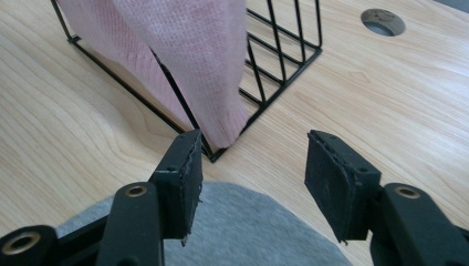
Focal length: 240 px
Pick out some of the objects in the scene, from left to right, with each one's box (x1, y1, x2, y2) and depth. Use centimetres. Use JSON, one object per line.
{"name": "black wire rack", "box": [51, 0, 322, 163], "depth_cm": 23.0}
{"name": "gray cloth", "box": [58, 183, 350, 266], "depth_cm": 15.1}

